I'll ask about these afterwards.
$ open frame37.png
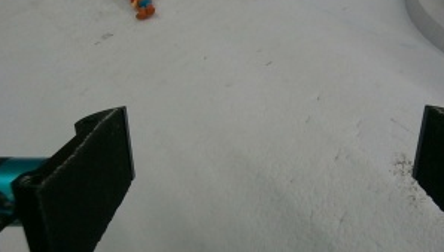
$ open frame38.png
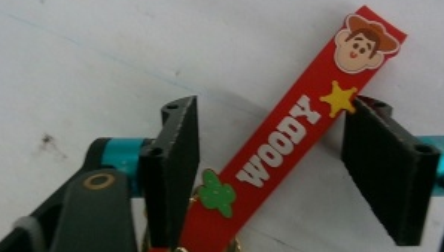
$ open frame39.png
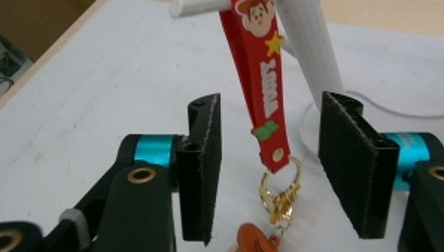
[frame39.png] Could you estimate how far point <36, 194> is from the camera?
Somewhere near 14.0 inches.
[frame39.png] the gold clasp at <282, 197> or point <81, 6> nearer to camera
The gold clasp at <282, 197>, by the look of it.
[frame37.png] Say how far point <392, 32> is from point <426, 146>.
Roughly 6.5 inches.
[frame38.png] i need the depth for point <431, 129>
It's about 3.9 inches away.
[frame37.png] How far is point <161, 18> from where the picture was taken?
Roughly 10.0 inches from the viewpoint.
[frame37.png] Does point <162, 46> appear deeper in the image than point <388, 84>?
yep
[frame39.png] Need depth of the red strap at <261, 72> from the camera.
Depth: 5.3 inches.
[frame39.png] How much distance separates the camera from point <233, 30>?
Estimated at 4.9 inches.
